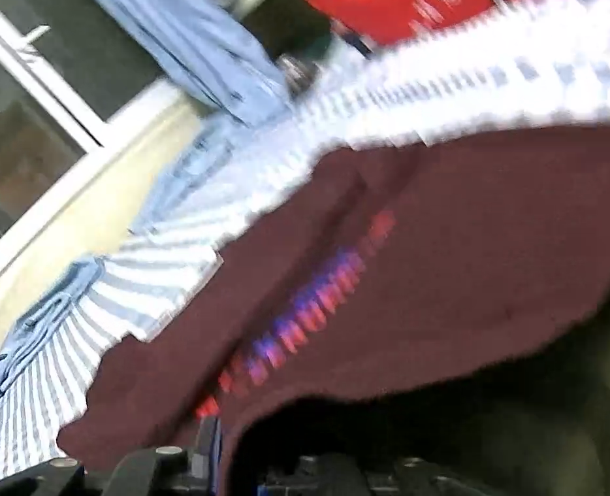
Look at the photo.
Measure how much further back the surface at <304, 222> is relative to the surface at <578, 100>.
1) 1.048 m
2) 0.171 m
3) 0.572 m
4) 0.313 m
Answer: 2) 0.171 m
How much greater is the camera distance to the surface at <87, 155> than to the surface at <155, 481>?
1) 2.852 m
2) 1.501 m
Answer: 2) 1.501 m
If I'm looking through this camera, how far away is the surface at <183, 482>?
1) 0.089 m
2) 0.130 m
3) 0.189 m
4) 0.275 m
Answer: 1) 0.089 m
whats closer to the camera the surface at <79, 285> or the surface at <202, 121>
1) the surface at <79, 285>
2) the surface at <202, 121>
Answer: 1) the surface at <79, 285>
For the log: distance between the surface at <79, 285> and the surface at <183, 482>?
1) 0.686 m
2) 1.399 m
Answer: 2) 1.399 m
